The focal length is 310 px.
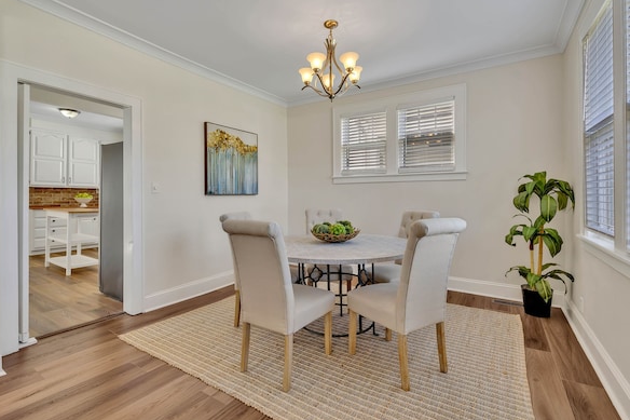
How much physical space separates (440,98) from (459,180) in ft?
3.22

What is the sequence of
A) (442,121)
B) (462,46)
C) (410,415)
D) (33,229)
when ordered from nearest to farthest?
(410,415) < (462,46) < (442,121) < (33,229)

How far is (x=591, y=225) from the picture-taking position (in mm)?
2289

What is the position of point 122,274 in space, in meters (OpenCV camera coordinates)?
(-2.03, 0.68, 3.33)

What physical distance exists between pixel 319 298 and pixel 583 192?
2.24 meters

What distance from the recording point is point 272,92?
436 cm

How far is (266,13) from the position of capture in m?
2.46

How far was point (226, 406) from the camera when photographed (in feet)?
5.48

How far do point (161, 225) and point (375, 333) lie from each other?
90.8 inches

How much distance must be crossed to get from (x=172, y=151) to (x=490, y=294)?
12.2ft

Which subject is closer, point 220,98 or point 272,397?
point 272,397

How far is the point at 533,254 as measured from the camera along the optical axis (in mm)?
3038

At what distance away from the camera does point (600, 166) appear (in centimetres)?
209

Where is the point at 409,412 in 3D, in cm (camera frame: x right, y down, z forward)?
(47, 102, 158)

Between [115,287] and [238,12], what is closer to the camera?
[238,12]

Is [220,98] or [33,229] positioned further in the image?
[33,229]

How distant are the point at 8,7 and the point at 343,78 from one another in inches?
93.9

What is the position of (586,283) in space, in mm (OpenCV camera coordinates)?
(2008, 541, 2290)

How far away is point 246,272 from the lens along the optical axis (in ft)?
6.12

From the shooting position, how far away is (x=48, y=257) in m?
4.86

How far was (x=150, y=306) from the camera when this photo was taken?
10.1 ft

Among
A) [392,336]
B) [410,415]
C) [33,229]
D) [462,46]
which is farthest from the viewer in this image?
[33,229]

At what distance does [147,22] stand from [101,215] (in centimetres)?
220
